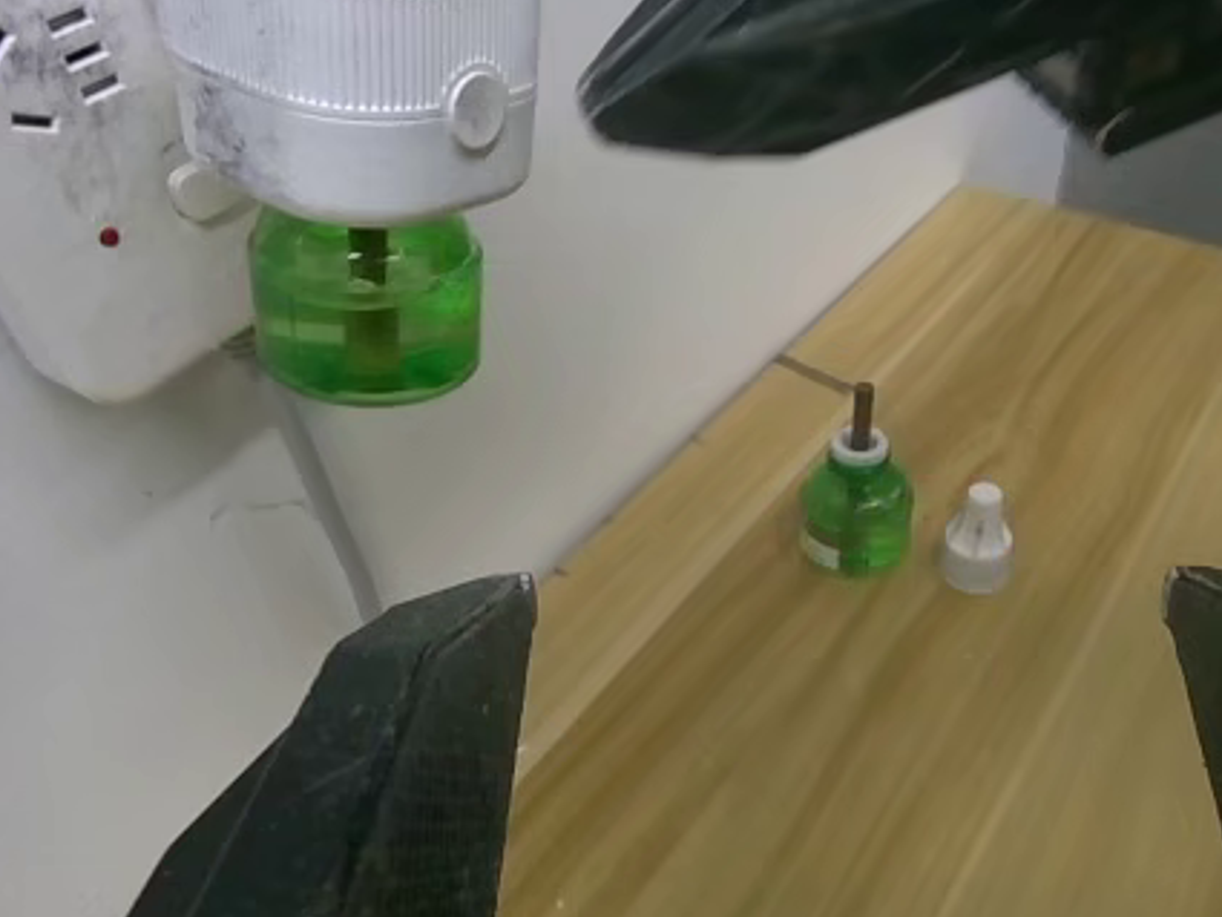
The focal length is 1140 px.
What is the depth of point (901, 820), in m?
0.356
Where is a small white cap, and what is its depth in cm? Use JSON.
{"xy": [979, 541], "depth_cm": 42.0}
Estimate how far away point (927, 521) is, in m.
0.456
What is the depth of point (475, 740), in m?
0.081
